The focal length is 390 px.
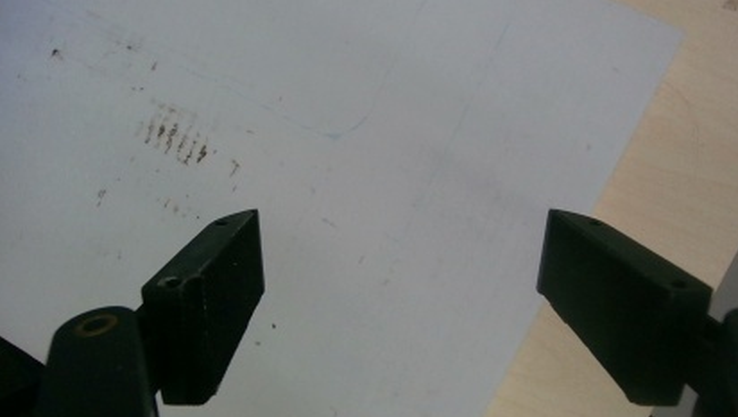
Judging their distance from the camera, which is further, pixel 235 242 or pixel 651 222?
pixel 651 222

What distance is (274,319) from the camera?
0.326 m

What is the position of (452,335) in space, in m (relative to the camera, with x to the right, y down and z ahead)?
(0.067, 0.102, 0.312)

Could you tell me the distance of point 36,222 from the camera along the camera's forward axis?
0.351m

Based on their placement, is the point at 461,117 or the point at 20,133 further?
the point at 20,133

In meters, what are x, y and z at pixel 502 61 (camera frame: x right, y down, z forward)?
(0.109, -0.120, 0.320)

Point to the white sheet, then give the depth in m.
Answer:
(344, 104), 0.330 m

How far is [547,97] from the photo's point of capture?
31.5 centimetres

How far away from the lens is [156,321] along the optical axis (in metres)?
0.067

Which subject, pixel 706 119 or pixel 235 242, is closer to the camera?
pixel 235 242

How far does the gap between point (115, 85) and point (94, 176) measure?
0.086m

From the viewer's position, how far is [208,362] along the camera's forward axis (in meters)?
0.071

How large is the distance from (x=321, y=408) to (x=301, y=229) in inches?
5.91

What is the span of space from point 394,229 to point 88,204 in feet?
0.911

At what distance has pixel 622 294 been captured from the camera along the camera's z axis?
7.7cm

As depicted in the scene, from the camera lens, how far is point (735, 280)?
30.4 centimetres

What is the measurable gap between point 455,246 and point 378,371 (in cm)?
12.0

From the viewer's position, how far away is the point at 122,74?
350 mm
